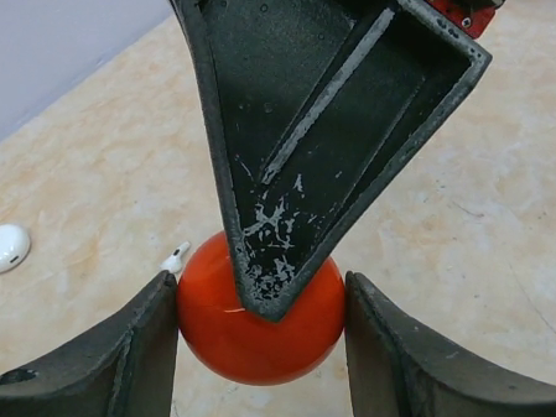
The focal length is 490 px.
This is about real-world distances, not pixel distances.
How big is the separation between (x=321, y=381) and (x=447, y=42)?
0.25m

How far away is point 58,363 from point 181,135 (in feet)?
1.48

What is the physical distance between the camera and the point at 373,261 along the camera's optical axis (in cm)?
36.0

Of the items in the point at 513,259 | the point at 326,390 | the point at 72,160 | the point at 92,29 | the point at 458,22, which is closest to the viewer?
the point at 458,22

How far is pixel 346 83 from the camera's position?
0.11 metres

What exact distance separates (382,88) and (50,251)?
0.40 metres

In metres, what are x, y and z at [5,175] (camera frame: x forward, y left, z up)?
(0.525, 0.303, 0.037)

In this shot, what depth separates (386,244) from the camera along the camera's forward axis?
0.37m

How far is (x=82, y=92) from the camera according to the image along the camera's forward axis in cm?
61.8

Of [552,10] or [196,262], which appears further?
[552,10]

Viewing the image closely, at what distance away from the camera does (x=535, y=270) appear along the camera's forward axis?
33.2cm

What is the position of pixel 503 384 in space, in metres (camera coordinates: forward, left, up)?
(0.068, -0.032, -0.025)

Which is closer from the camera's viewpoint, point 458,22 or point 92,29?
point 458,22

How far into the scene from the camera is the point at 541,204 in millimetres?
368

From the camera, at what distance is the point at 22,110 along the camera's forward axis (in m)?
0.59

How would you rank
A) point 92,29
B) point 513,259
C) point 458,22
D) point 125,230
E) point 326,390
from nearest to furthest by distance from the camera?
1. point 458,22
2. point 326,390
3. point 513,259
4. point 125,230
5. point 92,29

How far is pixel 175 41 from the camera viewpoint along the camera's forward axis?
2.178ft

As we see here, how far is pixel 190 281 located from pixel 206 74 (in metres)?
0.06

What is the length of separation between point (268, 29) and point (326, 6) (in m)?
0.01

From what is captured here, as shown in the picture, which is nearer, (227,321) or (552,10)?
(227,321)

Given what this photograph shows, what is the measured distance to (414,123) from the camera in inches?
4.29

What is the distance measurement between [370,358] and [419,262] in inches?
10.28

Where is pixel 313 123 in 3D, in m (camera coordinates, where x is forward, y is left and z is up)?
(0.110, -0.008, 0.019)
